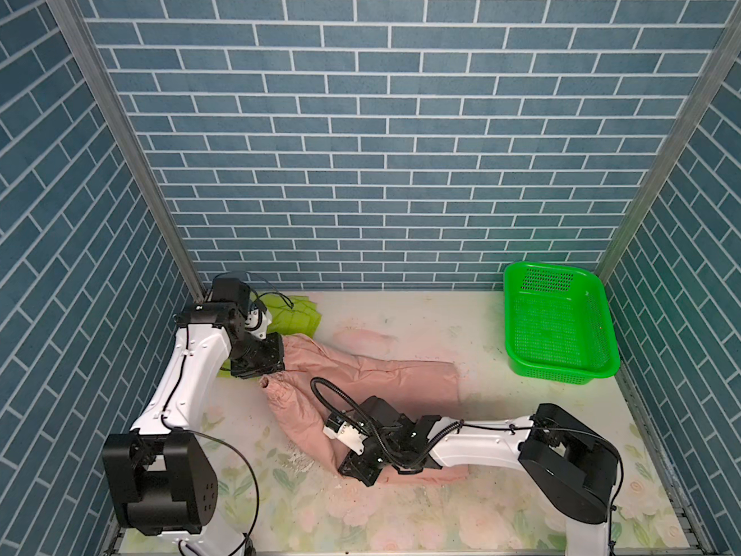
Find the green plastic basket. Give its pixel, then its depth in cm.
(559, 320), 118.2 cm
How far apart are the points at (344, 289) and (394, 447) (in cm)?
69.5
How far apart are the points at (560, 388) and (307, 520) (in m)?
0.67
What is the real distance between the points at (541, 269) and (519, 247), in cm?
10.1
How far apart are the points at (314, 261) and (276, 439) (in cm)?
52.3
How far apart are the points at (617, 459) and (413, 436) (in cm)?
29.2
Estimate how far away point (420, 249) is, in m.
1.17
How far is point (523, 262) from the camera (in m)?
1.20
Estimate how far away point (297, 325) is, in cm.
110.4
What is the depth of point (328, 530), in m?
0.82
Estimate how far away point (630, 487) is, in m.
0.87
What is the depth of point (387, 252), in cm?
117.9
